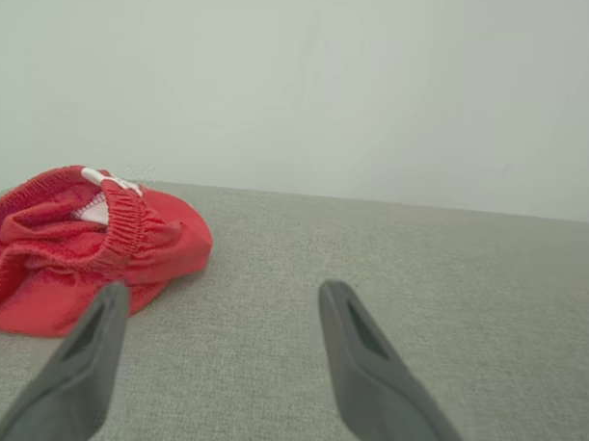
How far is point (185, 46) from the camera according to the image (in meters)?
0.59

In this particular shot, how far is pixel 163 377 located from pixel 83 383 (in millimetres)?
165

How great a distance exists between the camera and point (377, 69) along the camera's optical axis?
60.4 centimetres

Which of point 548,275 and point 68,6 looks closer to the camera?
point 548,275

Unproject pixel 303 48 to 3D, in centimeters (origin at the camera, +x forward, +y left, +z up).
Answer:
(59.3, -0.7, 20.2)

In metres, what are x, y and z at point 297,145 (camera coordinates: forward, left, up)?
(0.637, -0.001, 0.096)

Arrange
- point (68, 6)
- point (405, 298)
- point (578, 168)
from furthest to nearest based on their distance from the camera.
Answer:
point (578, 168)
point (68, 6)
point (405, 298)

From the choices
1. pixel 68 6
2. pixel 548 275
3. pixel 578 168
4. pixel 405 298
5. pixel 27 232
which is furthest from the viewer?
pixel 578 168

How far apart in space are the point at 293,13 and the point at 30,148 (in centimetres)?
39.6

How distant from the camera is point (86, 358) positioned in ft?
0.26

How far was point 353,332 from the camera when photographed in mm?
95

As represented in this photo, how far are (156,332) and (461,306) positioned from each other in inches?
7.55

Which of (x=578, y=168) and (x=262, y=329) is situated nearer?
(x=262, y=329)

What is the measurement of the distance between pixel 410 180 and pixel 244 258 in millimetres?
379

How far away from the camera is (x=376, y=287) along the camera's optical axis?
32.1cm

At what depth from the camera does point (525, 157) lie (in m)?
0.65

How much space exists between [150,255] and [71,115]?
0.46 meters

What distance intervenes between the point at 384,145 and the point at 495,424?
0.45 metres

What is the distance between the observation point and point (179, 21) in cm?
57.7

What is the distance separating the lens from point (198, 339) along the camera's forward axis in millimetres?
255

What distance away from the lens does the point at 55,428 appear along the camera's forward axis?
0.07m

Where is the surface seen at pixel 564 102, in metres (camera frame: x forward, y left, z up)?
(0.625, -0.316, 0.137)

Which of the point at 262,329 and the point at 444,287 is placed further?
the point at 444,287
